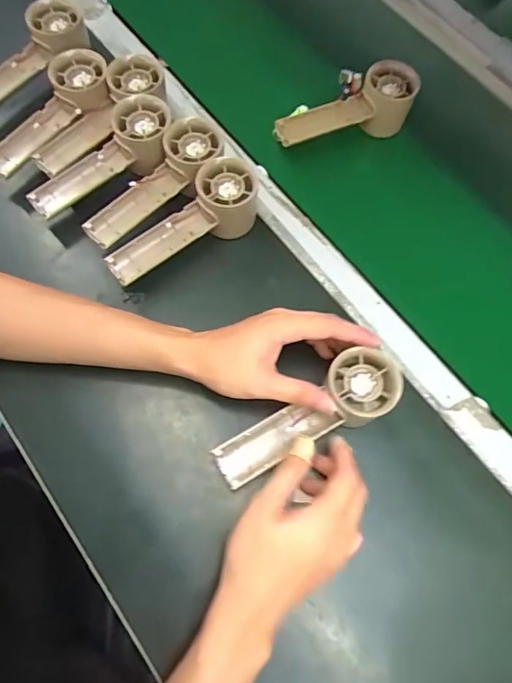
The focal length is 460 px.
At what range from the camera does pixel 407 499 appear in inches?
15.96

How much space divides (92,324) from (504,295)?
48.6 centimetres

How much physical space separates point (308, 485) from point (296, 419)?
55mm

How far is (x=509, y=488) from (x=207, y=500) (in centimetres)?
25.7

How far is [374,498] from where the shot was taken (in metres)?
0.41

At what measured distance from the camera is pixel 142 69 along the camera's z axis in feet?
1.57

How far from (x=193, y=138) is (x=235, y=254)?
0.12 metres

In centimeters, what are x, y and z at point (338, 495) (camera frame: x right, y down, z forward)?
(5.7, 10.6, 31.8)

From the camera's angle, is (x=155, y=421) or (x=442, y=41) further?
(x=442, y=41)

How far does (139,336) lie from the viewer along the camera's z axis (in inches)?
14.88

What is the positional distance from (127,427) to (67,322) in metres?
0.10

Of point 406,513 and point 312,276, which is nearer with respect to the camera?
point 406,513

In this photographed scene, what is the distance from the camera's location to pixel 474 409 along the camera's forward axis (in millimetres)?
417

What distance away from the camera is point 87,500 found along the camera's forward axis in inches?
14.62

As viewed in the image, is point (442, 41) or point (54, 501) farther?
point (442, 41)

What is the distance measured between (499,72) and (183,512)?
63.6cm

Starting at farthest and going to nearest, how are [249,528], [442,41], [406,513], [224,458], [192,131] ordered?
[442,41] > [192,131] > [406,513] > [224,458] > [249,528]

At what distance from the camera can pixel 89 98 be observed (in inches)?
18.66

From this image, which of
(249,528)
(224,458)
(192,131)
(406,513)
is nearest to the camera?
(249,528)

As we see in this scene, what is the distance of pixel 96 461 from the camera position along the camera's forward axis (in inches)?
15.02

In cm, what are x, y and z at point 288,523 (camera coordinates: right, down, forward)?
(2.2, 12.1, 30.7)

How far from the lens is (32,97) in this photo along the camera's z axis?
1.696 ft

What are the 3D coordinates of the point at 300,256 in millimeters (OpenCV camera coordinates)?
(45, -86, 466)
